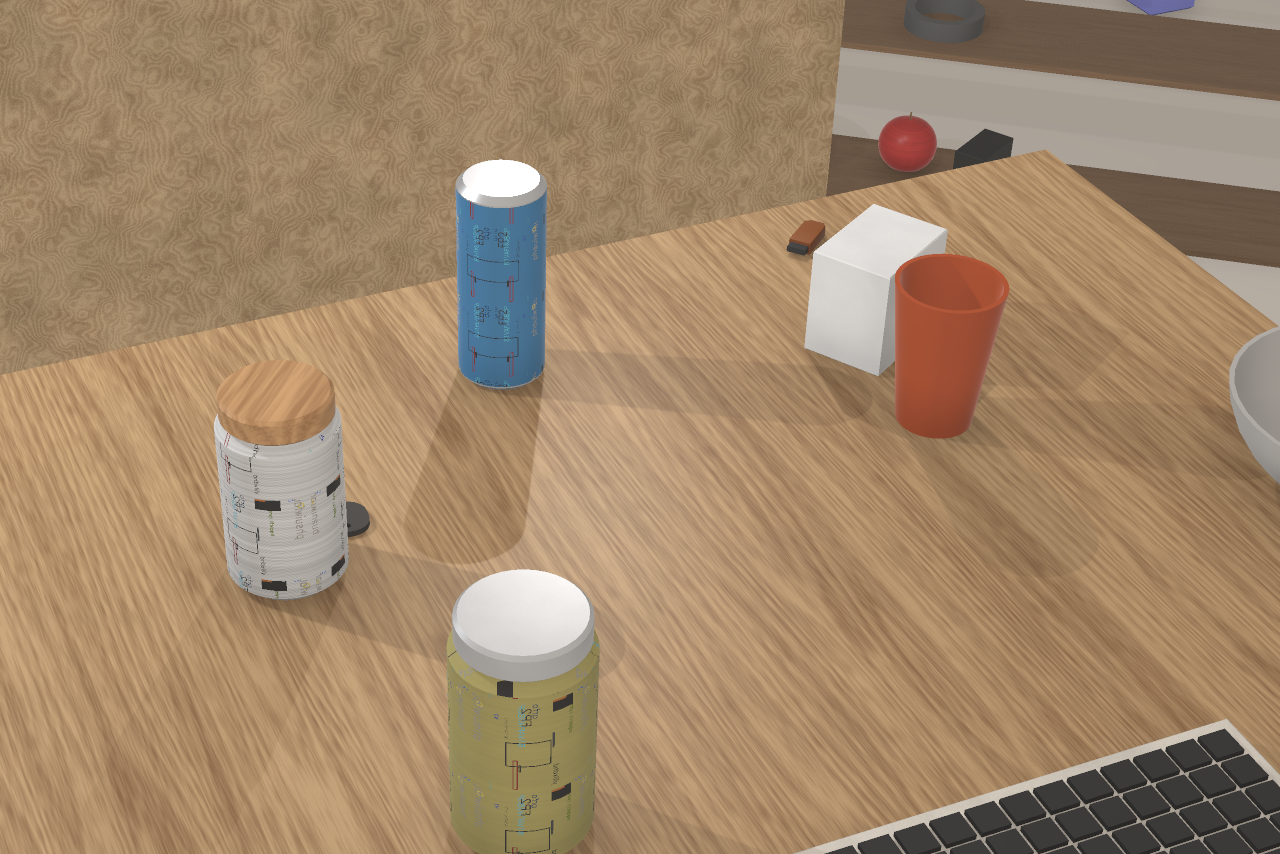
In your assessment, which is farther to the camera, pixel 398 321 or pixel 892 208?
pixel 892 208

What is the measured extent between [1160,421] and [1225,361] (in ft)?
0.290

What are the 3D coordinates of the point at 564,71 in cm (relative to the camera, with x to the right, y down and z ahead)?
(-6.1, -28.9, 173.6)

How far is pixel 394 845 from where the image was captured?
3.262 feet

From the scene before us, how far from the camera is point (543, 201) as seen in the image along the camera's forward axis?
1242 mm

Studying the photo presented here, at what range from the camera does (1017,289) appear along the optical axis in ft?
4.662

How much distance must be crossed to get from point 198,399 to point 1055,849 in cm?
58.4

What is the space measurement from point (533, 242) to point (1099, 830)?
47.7 centimetres

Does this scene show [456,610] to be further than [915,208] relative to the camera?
No

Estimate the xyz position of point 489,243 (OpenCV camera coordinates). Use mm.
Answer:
(-87, -106, 1239)

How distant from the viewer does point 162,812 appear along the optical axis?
1.006m

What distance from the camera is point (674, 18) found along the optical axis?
1.755 metres

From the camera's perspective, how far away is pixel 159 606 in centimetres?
112.7

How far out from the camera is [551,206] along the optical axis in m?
1.803

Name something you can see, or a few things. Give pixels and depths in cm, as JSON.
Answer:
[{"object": "plug", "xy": [806, 237], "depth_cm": 144.9}, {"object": "box", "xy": [864, 286], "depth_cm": 130.2}]

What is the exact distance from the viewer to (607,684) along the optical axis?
3.576ft

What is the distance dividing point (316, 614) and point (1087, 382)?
51.0 cm

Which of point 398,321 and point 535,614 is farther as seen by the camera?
point 398,321
